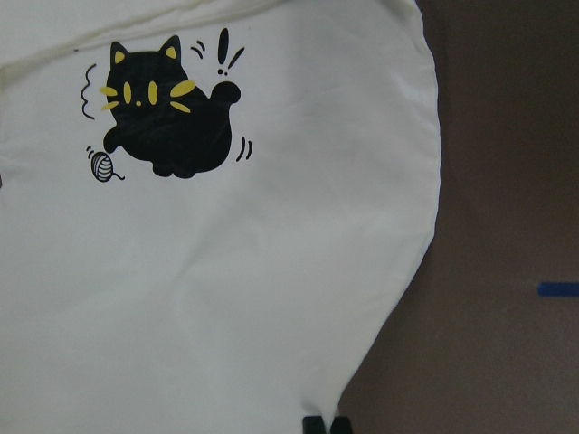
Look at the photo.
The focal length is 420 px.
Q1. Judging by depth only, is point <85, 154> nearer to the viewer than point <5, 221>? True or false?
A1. True

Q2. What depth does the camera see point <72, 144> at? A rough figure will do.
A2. 0.43 m

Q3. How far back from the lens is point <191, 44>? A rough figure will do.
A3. 0.35 m

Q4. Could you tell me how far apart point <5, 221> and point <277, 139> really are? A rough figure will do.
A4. 0.37 m

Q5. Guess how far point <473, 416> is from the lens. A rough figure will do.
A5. 0.32 m

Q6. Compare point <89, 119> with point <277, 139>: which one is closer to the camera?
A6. Point <277, 139>

